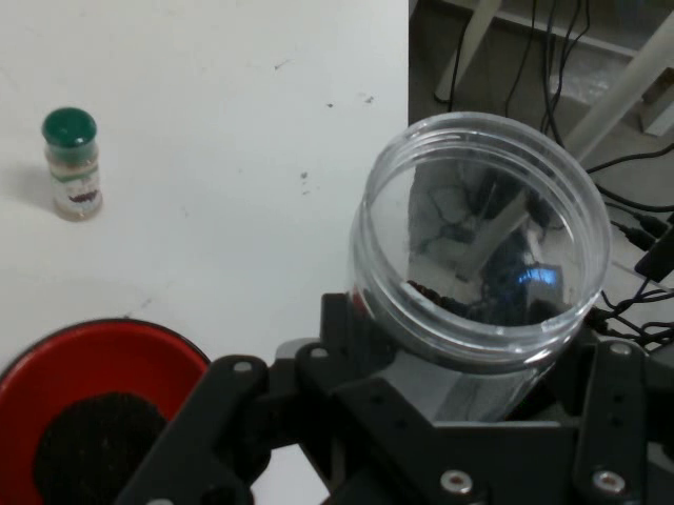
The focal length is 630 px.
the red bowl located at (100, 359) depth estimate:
18in
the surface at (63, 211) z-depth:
21in
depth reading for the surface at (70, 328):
17in
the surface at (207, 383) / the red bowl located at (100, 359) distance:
14in
